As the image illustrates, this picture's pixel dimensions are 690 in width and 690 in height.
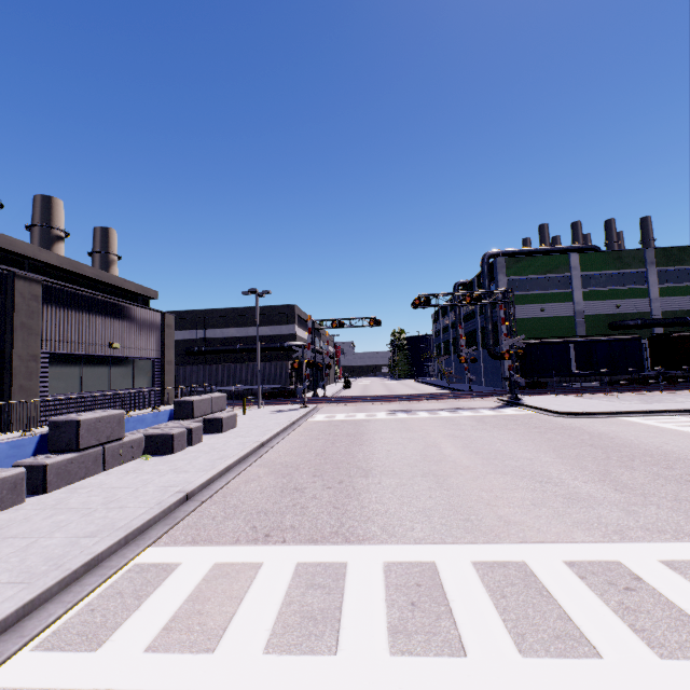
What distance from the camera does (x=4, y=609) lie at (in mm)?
4367

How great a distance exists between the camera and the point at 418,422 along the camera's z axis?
19.9 m

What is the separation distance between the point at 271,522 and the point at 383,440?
8.54 meters

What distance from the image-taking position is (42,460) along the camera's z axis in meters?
9.05

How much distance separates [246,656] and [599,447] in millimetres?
13219

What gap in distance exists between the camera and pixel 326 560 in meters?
5.73

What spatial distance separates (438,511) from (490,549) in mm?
1682

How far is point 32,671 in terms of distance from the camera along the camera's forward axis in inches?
148

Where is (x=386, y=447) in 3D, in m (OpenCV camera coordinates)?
(1.65, 4.09, 13.70)

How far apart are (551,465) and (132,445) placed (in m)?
13.7

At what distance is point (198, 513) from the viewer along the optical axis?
25.9ft

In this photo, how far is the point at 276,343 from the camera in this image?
129 feet

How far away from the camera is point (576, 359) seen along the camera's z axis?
3588 centimetres

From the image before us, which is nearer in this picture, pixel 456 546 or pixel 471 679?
pixel 471 679

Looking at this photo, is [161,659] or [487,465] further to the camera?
[487,465]

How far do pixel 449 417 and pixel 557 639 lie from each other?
17.6m

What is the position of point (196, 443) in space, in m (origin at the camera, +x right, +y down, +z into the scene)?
(-6.31, 4.20, 14.69)

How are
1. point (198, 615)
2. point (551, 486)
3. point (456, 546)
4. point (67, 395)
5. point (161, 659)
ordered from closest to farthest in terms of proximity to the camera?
point (161, 659), point (198, 615), point (456, 546), point (551, 486), point (67, 395)

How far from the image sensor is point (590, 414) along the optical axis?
19.0 m

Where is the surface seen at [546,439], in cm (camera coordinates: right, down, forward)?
(817, 383, 1402)

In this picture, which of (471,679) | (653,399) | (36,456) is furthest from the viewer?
(653,399)

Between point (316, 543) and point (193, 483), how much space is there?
459 cm

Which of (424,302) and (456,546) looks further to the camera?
(424,302)
